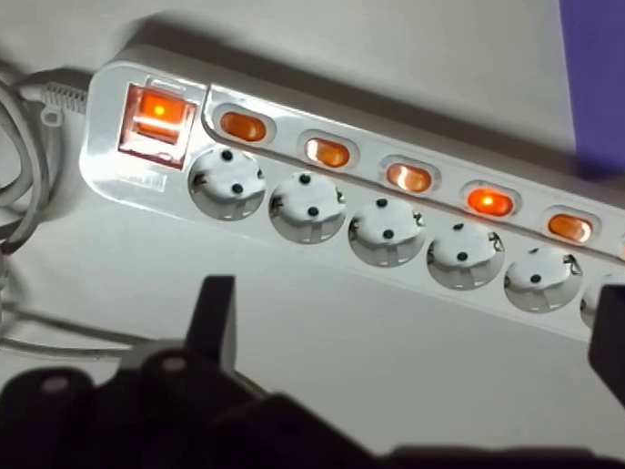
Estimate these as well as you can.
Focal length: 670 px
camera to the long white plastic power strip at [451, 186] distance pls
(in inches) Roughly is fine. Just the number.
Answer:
13
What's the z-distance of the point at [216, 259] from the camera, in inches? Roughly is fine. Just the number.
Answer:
16
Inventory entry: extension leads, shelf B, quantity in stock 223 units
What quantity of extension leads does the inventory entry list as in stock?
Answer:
The entry lists 223 units in stock.
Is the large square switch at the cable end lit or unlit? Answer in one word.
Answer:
Lit
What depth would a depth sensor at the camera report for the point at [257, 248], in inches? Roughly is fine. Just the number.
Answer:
15
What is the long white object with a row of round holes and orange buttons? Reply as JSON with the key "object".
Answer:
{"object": "power strip"}
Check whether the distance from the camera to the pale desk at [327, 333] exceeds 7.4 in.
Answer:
Yes
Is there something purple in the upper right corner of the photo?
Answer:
Yes, there is a purple area in the upper right corner.
